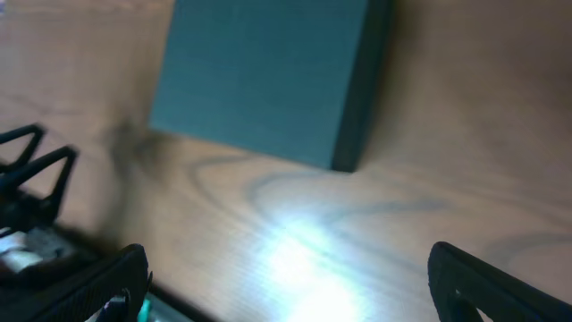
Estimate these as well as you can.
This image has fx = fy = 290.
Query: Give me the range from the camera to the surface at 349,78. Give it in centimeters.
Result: 20.8 centimeters
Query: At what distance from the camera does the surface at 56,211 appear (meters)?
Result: 0.310 meters
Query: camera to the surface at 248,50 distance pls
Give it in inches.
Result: 9.8 inches
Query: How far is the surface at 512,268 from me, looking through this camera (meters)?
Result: 0.224 meters
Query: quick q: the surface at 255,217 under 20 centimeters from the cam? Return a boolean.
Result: False
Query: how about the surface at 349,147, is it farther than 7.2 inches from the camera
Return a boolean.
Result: True
